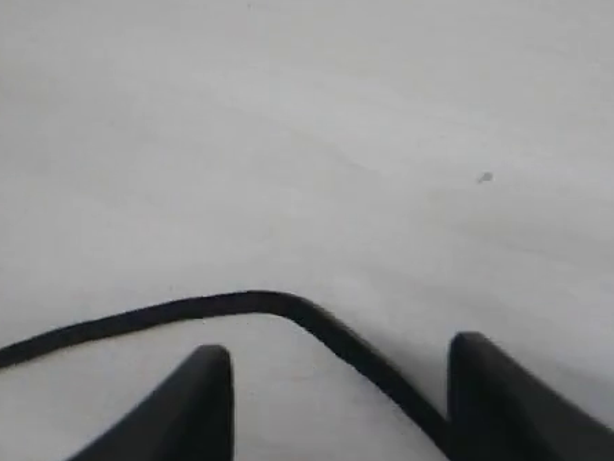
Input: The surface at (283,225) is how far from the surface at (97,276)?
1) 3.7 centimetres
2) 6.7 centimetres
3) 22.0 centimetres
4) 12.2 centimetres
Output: 2
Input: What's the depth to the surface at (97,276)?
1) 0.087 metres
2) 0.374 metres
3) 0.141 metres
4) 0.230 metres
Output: 4
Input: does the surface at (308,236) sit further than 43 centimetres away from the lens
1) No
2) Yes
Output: 1
